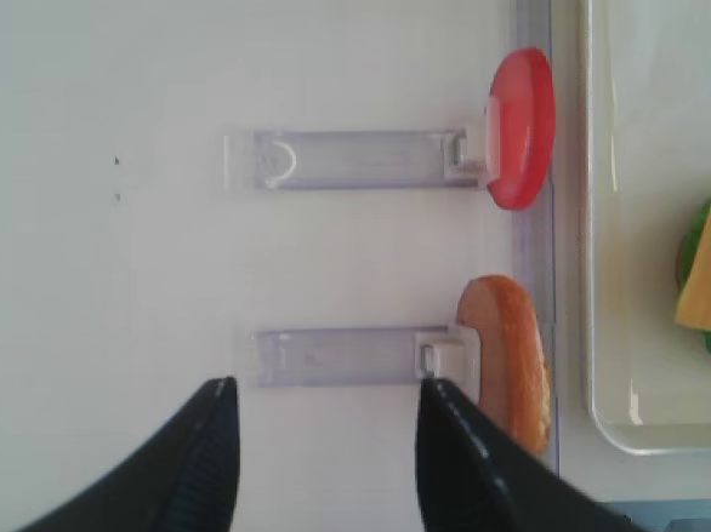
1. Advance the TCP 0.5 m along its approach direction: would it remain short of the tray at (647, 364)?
No
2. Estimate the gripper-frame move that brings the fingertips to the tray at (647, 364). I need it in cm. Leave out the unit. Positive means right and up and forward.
19.1, -11.2, 20.2
